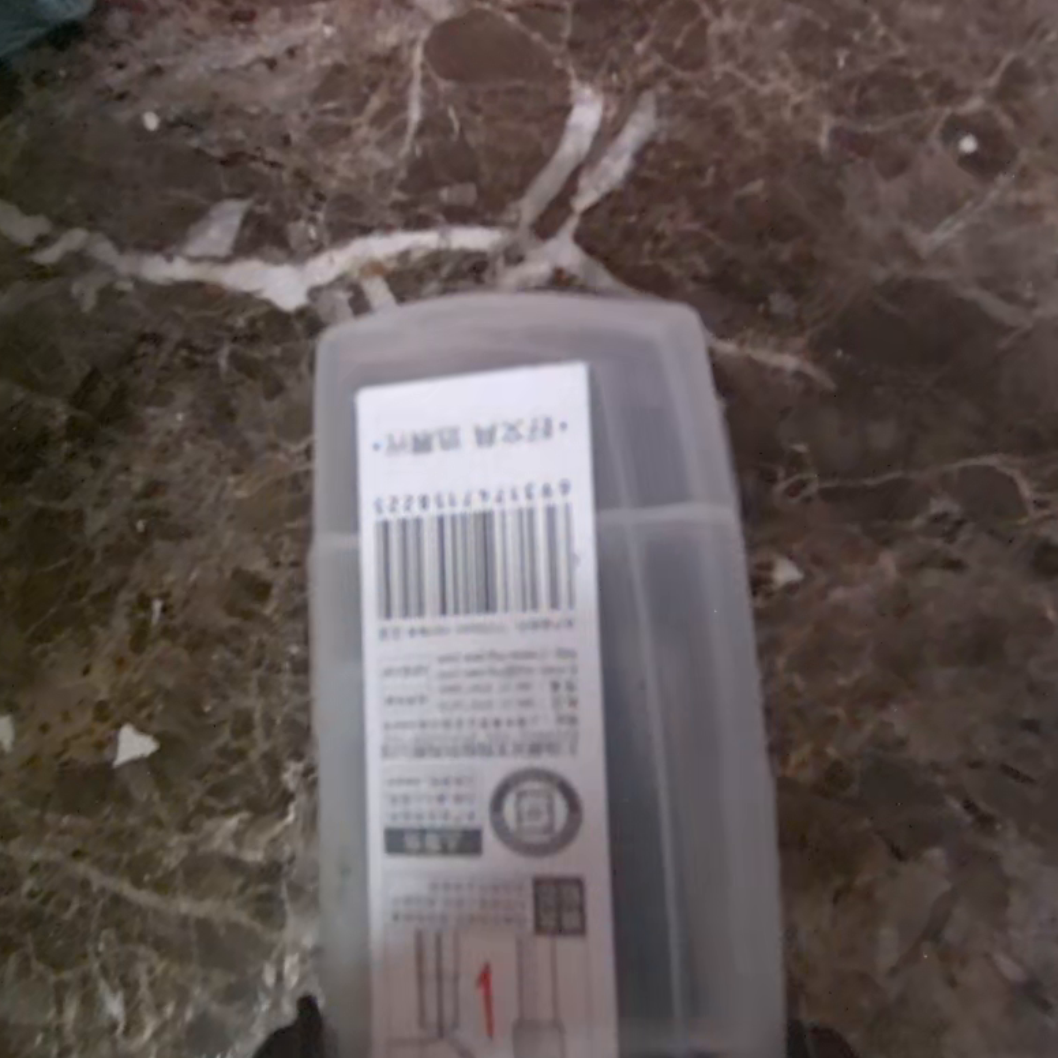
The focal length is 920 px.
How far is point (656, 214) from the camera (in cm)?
13.9
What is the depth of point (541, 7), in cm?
14.6
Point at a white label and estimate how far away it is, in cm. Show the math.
Pixel: (490, 829)
Opposite edges: (372, 861), (609, 852)
Apparent size = √((609 - 372)² + (861 - 852)²) = 237 px
Physical size ≈ 2.3 cm
Depth = focal length · physical size / apparent size = 920 · 2.3 / 237 = 8.9 cm
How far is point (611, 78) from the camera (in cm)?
14.2
